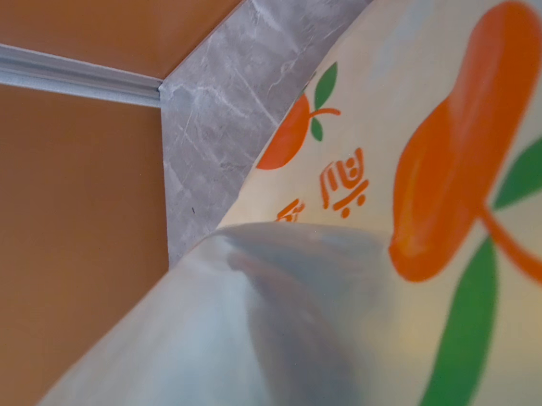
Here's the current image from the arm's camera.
Give the 3D distance separating the spot at pixel (x=2, y=110) and the spot at pixel (x=128, y=282). Looks like 34 centimeters.
How do the spot at pixel (x=203, y=111) and the spot at pixel (x=128, y=282) compare, which is closer to the camera? The spot at pixel (x=203, y=111) is closer.
Depth to the spot at pixel (x=90, y=259), please. Around 59 centimeters.
Quick sanity check: the spot at pixel (x=32, y=361) more than 28 centimeters out from the camera? yes
Camera-to-spot at pixel (x=4, y=26) range? Maybe 47 centimeters.
